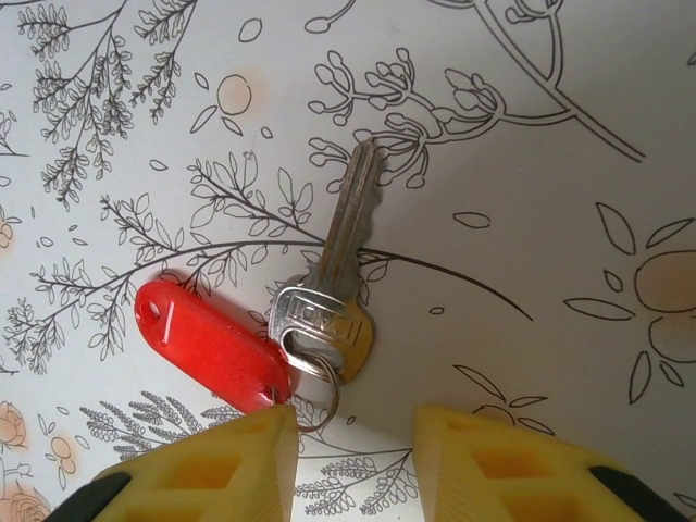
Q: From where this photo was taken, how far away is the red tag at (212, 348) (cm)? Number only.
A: 10.6
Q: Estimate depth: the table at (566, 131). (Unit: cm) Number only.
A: 7.3
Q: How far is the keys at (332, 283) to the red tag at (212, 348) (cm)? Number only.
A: 3.8
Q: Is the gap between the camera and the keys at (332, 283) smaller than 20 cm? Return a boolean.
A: True
